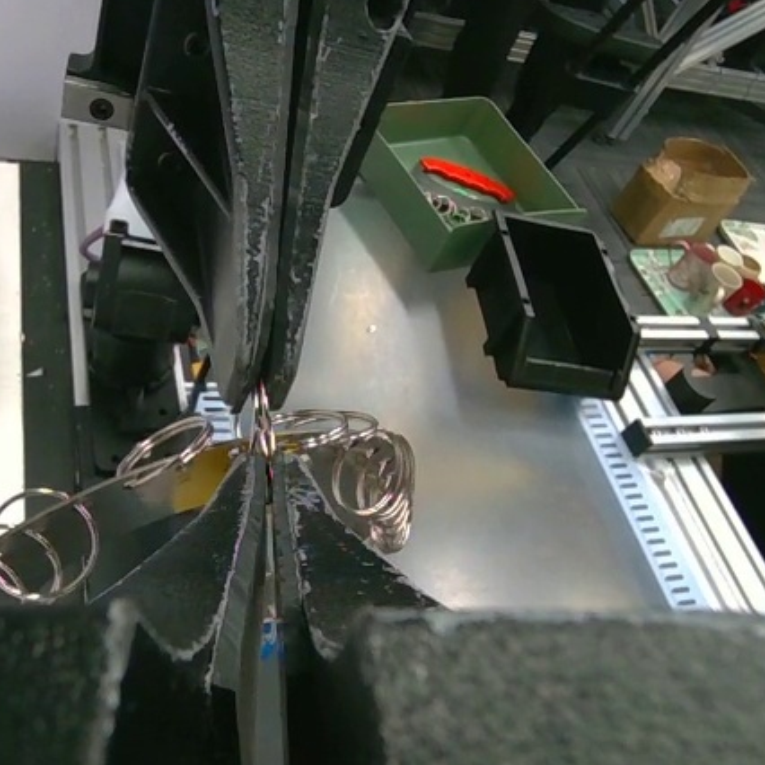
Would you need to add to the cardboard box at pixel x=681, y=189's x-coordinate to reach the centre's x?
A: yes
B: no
B
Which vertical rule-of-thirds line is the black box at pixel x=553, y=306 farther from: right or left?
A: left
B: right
A
